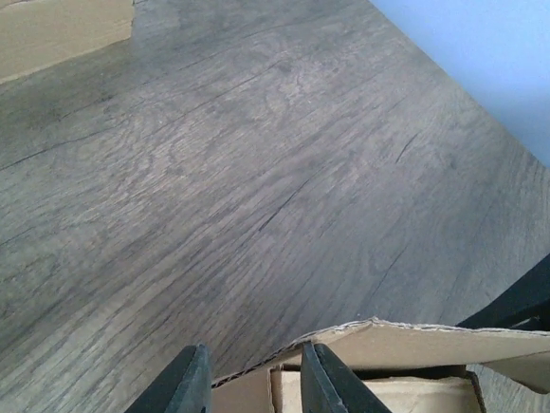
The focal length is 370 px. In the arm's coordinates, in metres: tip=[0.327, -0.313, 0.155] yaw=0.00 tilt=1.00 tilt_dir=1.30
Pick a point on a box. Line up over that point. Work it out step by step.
Box: at (265, 403)
Where the gripper would land: (162, 406)
Error right in the picture ≈ 0.021 m
Error up in the picture ≈ -0.005 m
Picture right, in the arm's axes = (cos(yaw), sin(yaw)) = (cos(0.00), sin(0.00)) = (1.000, 0.000)
Picture up, in the arm's axes = (-sin(yaw), cos(yaw)) = (0.000, 1.000)
Move = error right × picture right + error up × picture up = 0.021 × (1.000, 0.000) + (-0.005) × (0.000, 1.000) = (0.021, -0.005) m
Goal = tip + move = (0.327, -0.313) + (0.021, -0.005) = (0.348, -0.318) m
Length of the move = √(0.021² + (-0.005)²) = 0.022 m
Lined up before moving (within 0.02 m)? 0.022 ≥ 0.02, so no
